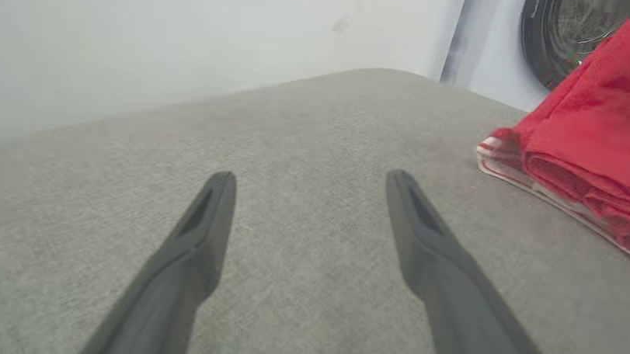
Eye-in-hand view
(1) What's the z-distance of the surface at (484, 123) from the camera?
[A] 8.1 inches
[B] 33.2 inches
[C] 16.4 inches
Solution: C
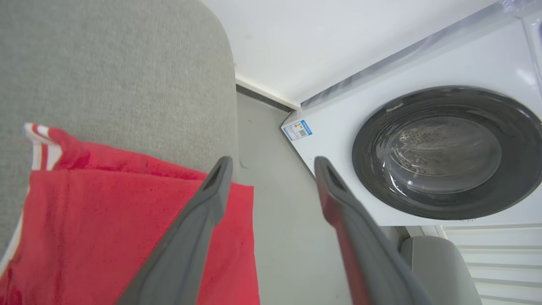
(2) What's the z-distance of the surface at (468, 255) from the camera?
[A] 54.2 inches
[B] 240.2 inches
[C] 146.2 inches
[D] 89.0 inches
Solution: A
